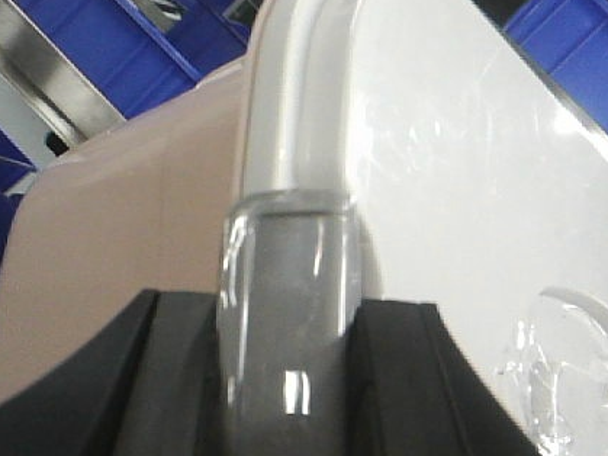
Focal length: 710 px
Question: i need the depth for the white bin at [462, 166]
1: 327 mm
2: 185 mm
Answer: 2

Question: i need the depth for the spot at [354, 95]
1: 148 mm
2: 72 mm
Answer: 1

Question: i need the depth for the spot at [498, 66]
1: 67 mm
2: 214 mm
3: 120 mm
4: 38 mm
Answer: 2

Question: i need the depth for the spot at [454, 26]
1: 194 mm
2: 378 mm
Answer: 1

